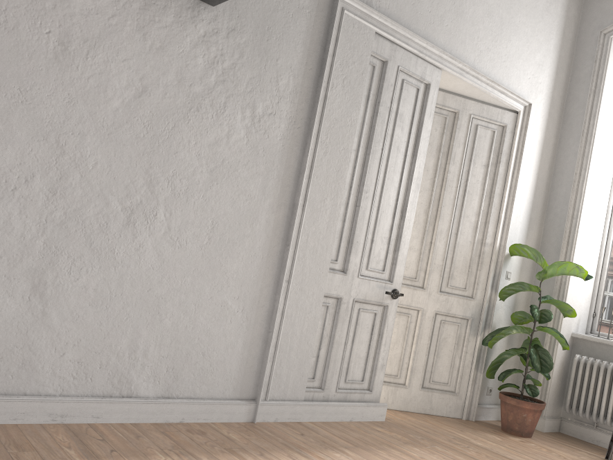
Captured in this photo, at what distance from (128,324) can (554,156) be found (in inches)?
174

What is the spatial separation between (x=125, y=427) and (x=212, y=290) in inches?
36.2

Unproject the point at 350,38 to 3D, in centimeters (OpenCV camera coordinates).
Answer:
(31, -133, 430)

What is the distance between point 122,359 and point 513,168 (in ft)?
12.5

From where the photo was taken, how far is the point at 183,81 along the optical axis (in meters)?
3.57

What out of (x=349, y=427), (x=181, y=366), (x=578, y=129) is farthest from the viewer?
(x=578, y=129)

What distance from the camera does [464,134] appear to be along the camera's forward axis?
5.43 meters

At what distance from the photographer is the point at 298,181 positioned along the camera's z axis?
4104mm

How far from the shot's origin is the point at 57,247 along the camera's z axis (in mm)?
3204

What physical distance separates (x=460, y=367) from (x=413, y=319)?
0.63 meters

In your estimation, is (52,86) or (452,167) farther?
(452,167)

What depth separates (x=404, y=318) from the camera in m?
5.29

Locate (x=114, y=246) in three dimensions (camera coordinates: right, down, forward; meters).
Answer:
(-1.05, 0.09, 3.39)

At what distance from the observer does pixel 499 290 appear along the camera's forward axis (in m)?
5.58

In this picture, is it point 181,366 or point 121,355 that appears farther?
point 181,366

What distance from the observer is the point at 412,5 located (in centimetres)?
464

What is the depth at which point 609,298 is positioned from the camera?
580 centimetres

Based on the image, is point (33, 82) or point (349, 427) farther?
point (349, 427)

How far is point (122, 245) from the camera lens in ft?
11.2

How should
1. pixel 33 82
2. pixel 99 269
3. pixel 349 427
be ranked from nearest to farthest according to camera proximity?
pixel 33 82, pixel 99 269, pixel 349 427

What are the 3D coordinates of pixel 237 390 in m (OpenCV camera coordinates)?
(-0.44, 1.03, 3.93)

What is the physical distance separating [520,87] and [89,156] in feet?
12.9

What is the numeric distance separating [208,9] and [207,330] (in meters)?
1.91
